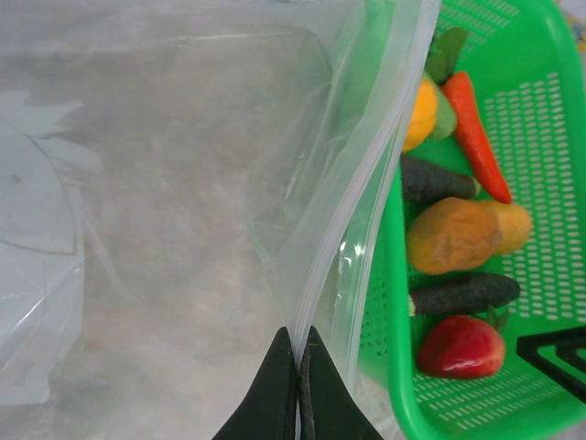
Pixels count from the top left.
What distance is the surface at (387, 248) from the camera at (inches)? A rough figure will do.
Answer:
It's about 9 in away.
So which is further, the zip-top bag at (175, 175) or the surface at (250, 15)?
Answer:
The surface at (250, 15) sits farther back.
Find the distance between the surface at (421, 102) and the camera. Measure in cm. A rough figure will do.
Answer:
I'd estimate 28 cm.
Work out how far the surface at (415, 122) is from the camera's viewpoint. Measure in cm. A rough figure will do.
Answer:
Approximately 28 cm.
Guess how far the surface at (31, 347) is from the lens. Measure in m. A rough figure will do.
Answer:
It's 0.20 m away.
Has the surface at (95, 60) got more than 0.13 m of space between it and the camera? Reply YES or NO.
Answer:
YES
